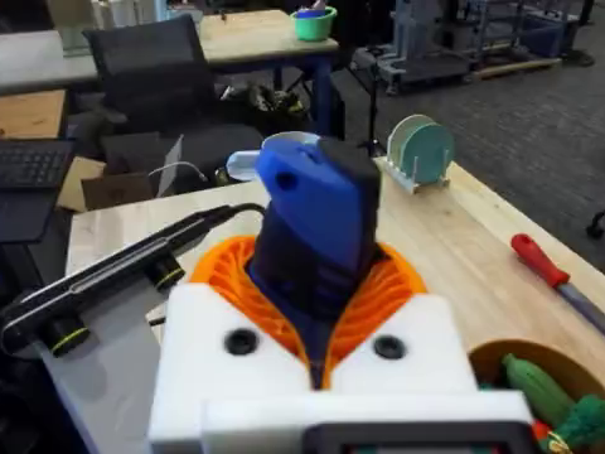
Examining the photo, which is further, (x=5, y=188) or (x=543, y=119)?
(x=543, y=119)

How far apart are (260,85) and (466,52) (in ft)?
7.84

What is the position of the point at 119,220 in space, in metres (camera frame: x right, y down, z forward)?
(-0.327, -0.013, 0.829)

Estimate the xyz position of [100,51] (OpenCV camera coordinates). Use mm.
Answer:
(-828, -722, 1890)

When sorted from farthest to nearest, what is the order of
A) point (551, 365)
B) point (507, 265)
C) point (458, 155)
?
point (458, 155) → point (507, 265) → point (551, 365)

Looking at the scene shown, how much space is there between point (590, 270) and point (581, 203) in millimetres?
2058

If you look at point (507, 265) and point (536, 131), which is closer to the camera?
point (507, 265)

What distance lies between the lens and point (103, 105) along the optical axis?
192.4 centimetres

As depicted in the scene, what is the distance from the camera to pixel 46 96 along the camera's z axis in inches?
63.80

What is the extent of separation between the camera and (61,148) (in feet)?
3.11

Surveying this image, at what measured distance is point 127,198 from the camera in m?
1.07

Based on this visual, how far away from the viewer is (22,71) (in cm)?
186.8

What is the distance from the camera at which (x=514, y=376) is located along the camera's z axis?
452 mm

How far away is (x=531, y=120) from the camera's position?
10.955 feet

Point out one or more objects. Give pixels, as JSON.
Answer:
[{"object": "screwdriver", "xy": [311, 221]}]

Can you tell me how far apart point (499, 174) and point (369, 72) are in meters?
1.43

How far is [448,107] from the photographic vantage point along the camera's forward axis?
11.774 feet

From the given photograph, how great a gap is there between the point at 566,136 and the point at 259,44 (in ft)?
7.21
